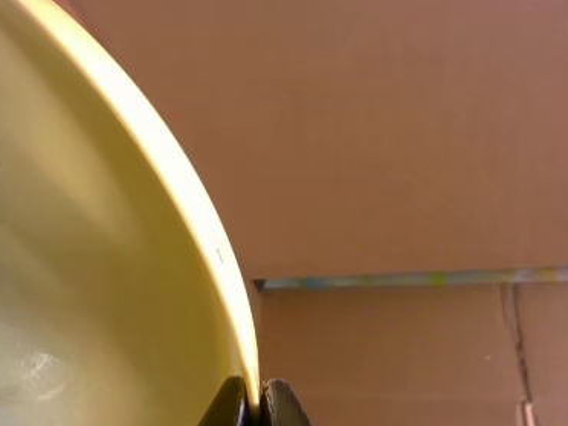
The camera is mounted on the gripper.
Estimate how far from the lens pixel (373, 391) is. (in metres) roughly 0.742 metres
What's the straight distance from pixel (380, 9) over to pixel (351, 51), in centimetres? roughly 5.2 centimetres
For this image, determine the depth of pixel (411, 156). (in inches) roughly 24.7 inches
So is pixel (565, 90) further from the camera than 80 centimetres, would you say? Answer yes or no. no
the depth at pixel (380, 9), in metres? roughly 0.501 metres
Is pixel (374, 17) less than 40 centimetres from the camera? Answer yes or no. no
